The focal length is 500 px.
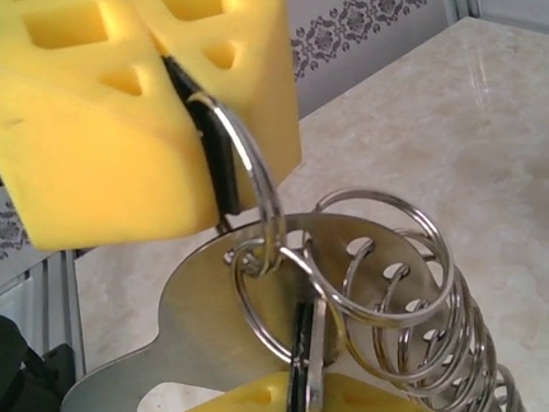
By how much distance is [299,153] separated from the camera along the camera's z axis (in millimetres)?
91

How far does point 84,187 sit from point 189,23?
0.03 metres

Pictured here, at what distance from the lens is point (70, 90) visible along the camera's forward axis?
0.06m

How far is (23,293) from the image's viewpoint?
2.329 ft

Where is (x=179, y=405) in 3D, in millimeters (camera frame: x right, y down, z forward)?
(-85, 179, 453)

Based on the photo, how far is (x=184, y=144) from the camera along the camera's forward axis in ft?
0.20

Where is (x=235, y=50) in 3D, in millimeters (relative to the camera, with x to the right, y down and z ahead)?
(-5, -22, 71)

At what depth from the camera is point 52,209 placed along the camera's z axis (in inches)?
2.93

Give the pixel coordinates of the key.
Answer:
(214, 149)

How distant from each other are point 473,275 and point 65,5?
0.41 m

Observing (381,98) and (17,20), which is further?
(381,98)

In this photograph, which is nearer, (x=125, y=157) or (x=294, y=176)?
(x=125, y=157)

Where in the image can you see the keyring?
[198,321]

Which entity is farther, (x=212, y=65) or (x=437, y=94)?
(x=437, y=94)

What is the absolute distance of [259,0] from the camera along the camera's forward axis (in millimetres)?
78

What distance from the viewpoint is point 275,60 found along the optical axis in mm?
75

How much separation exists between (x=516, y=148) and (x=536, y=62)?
0.555 feet

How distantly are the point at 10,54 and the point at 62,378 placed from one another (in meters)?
0.54

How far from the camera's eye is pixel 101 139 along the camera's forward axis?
64 mm
